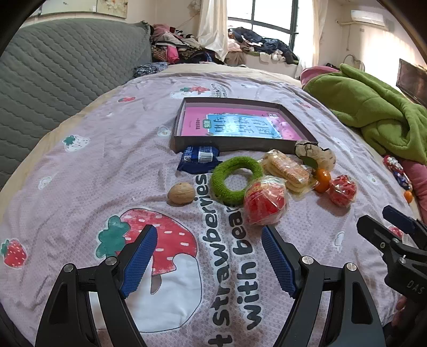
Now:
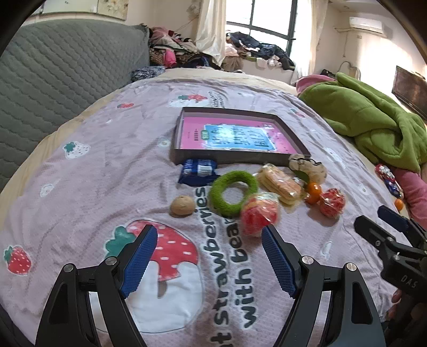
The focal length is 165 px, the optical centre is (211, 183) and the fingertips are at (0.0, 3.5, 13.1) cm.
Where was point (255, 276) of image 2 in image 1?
[260, 270]
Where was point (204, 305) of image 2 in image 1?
[202, 302]
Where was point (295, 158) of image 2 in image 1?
[302, 143]
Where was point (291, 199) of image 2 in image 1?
[299, 186]
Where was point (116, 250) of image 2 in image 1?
[110, 242]
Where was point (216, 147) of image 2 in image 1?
[218, 135]
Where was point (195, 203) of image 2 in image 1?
[195, 191]
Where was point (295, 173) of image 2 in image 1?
[303, 160]
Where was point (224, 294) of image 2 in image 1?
[225, 290]
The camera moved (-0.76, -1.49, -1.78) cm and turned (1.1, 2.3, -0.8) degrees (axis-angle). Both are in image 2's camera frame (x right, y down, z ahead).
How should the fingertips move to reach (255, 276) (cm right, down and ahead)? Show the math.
Same point in image 1: (260, 270)
Lens distortion: too large to triangulate
Estimated depth ≈ 16.1 cm
Right of the camera ≈ 5.0 cm
Down from the camera ≈ 10.6 cm
From the fingertips = (right, down, depth) - fingertips = (5.0, 10.6, 16.1) - (0.0, 3.5, 13.1) = (5.0, 7.1, 3.0) cm
Between the fingers? no
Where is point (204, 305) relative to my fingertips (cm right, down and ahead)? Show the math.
Same point in image 1: (202, 302)
Lens distortion: large, but it mostly cancels out here
Corrected for the turn = (202, 302) rotated by (-1.1, -2.3, 0.8) degrees = (193, 307)
Parallax in x = 193 - 204 = -11 px
Pixels from centre = 193 - 211 = -18 px
Depth = (focal length · move right - pixels from centre · move ahead) / parallax = (165 · (-0.76) - (-18) · (-1.78)) / (-11) = (-125.4 - 32.04) / (-11) = -157.44 / (-11) = 14.3 cm
Right of the camera ≈ -0.7 cm
Down from the camera ≈ 13.2 cm
From the fingertips = (right, down, depth) - fingertips = (-0.7, 13.2, 14.3) - (0.0, 3.5, 13.1) = (-0.7, 9.7, 1.2) cm
Between the fingers? no
